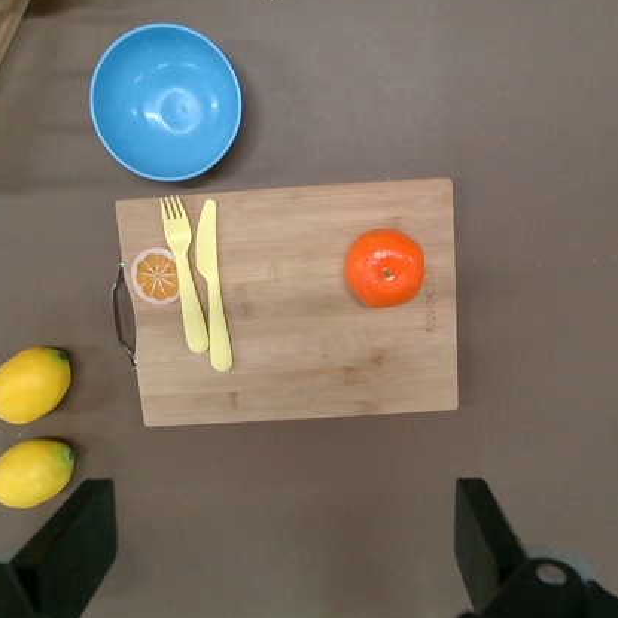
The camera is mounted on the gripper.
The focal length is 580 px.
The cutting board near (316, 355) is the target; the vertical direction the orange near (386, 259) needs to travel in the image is down.
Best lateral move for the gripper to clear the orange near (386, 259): left.
